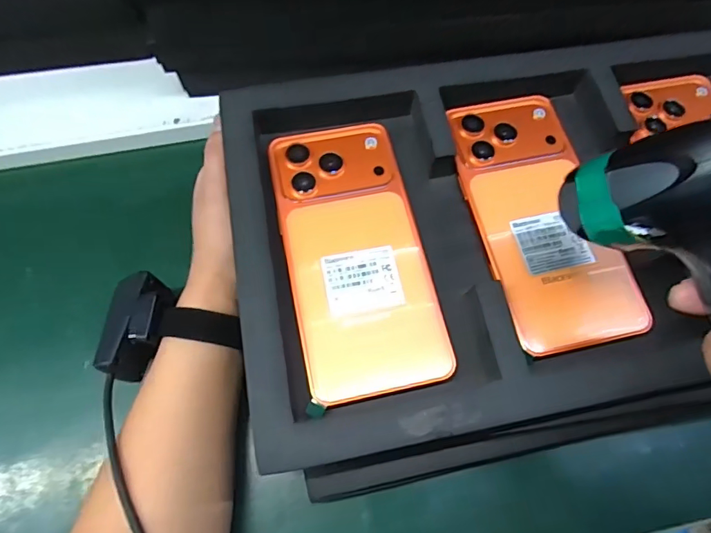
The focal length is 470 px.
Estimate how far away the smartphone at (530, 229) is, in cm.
28.1
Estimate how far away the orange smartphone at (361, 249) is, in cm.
26.8
